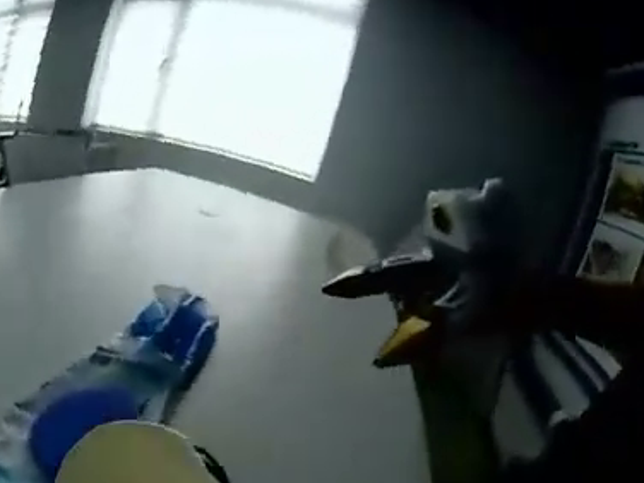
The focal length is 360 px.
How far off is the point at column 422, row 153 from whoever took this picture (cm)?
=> Its depth is about 200 centimetres.
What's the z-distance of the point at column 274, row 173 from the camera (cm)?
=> It's 231 centimetres away.
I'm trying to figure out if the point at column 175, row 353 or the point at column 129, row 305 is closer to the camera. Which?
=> It's the point at column 175, row 353.
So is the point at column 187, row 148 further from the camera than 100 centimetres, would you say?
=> Yes.
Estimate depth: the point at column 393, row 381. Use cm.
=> Roughly 51 centimetres.
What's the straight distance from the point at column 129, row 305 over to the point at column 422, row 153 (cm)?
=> roughly 187 centimetres
